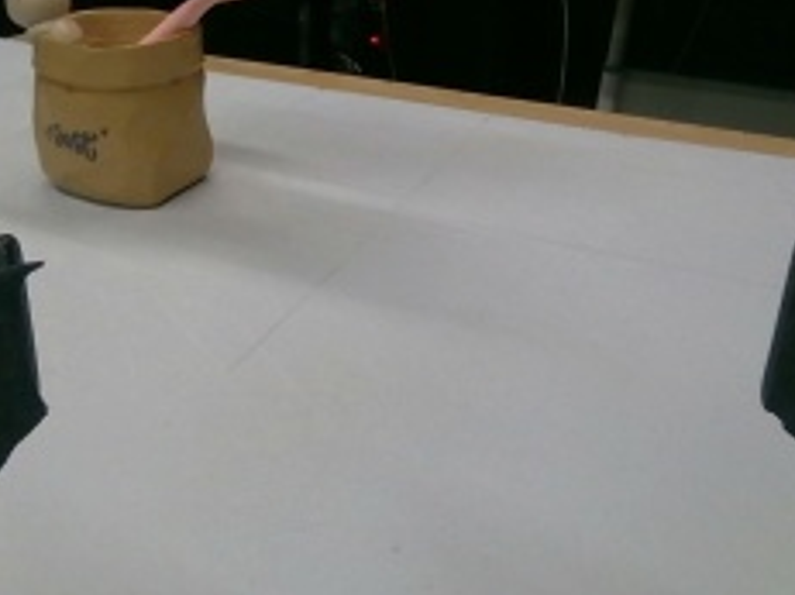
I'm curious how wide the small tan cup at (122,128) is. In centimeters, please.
The estimated width of the small tan cup at (122,128) is 7.5 cm.

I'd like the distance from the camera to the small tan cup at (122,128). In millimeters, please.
The estimated depth of the small tan cup at (122,128) from the camera is 328 mm.

